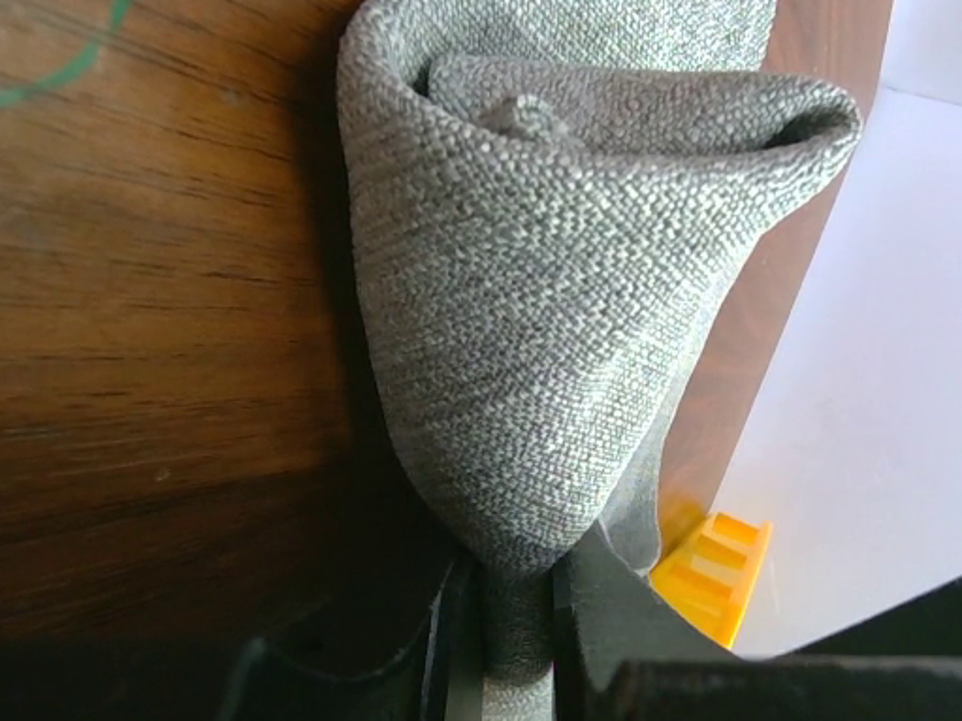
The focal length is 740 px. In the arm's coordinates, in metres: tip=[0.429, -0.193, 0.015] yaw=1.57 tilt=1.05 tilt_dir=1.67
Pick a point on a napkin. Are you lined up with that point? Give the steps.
Napkin: at (550, 255)
Where the gripper would land if lowered straight down: (464, 469)
Gap right in the image ≈ -0.017 m (measured parallel to the ground, though from here the point appears right of the landing spot)
Gap up in the image ≈ 0.074 m
Image right, in the arm's axes = (cos(yaw), sin(yaw)) = (cos(1.57), sin(1.57)) = (0.001, 1.000)
Image up, in the arm's axes = (-sin(yaw), cos(yaw)) = (-1.000, 0.001)
Move = gap right * image right + gap up * image up = -0.017 * (0.001, 1.000) + 0.074 * (-1.000, 0.001) = (-0.074, -0.017) m
Target = tip + move = (0.429, -0.193) + (-0.074, -0.017) = (0.355, -0.210) m
Length of the move = sqrt((-0.074)^2 + (-0.017)^2) = 0.076 m
Lined up (within 0.02 m)? 0.076 >= 0.02, so no
